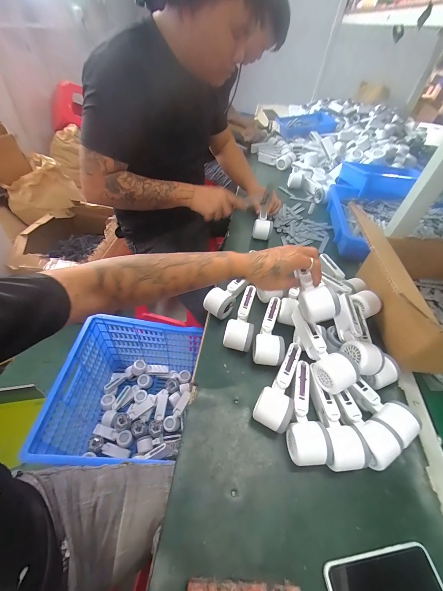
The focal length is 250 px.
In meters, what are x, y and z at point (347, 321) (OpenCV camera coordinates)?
(0.249, 0.052, 0.500)

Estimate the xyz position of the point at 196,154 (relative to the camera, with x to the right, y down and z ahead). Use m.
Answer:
(-0.088, -0.502, 0.902)

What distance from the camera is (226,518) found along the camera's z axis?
351mm

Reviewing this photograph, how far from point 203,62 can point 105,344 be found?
998mm

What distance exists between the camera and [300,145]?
1.361m

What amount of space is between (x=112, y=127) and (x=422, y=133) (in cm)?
189.9

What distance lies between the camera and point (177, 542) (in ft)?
1.088

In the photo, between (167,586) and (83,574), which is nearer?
(167,586)

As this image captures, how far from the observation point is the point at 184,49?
515 mm

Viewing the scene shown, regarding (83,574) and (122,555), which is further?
(122,555)

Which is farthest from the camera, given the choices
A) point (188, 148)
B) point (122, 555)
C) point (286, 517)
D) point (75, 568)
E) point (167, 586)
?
point (188, 148)

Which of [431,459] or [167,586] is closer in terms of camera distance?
[167,586]

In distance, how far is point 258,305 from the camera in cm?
61.6

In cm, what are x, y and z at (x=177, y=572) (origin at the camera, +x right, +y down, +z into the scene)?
(-5.6, 34.5, 31.5)

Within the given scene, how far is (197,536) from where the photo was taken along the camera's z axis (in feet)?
1.106

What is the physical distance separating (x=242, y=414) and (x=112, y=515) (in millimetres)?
299

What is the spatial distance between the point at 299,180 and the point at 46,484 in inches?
48.13

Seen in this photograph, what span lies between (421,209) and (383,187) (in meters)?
0.391

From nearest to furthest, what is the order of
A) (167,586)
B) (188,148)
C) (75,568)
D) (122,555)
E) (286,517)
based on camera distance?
(167,586) < (286,517) < (75,568) < (122,555) < (188,148)

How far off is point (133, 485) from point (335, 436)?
394mm

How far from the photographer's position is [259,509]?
1.176ft

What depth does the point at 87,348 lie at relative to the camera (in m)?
0.915

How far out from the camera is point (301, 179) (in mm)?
1072
